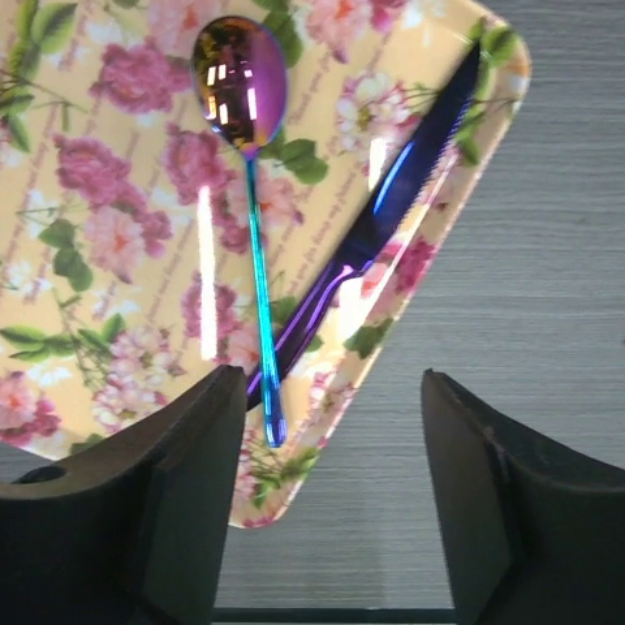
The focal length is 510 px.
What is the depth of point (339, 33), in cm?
22.0
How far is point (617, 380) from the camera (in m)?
0.291
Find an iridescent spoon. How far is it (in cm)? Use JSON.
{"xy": [240, 74], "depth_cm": 19.6}
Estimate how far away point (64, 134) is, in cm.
23.3
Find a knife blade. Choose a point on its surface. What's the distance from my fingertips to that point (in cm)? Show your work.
Where the fingertips would meet: pixel (332, 378), depth ≈ 14.9 cm
Knife blade: pixel (396, 194), depth ≈ 24.3 cm
Forward = object depth − fingertip depth = 24.3 − 14.9 = 9.4 cm
Right of the fingertips ≈ 2.8 cm
Down from the fingertips ≈ -7.5 cm
Total distance = √(forward² + right² + down²) = √(9.4² + 2.8² + (-7.5)²) = 12.3 cm
